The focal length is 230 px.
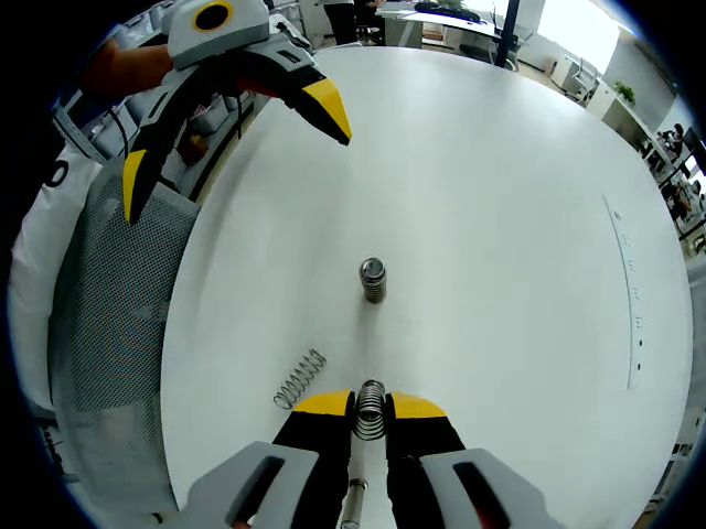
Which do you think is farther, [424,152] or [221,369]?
[424,152]

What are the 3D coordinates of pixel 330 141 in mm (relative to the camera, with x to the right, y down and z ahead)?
(-39, -166, 240)

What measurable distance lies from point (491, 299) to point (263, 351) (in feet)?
0.642

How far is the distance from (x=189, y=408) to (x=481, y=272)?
1.012ft

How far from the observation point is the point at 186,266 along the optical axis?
0.205m

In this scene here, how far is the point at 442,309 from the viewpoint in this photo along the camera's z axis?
0.177m

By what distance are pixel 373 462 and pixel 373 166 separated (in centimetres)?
27.4

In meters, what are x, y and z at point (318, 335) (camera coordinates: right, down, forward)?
(-0.035, 0.042, 0.177)

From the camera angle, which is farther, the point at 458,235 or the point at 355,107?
the point at 355,107

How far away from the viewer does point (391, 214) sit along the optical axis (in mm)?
204

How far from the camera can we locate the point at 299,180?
22.4 cm

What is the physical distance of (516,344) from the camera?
164mm

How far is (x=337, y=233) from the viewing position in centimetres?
20.2

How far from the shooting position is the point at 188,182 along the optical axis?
106.5 cm

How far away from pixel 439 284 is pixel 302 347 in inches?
4.74

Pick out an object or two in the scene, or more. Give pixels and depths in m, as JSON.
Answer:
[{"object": "spring", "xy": [370, 410], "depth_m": 0.097}]

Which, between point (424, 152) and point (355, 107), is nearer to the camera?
point (424, 152)

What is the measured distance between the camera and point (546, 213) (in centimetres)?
19.8
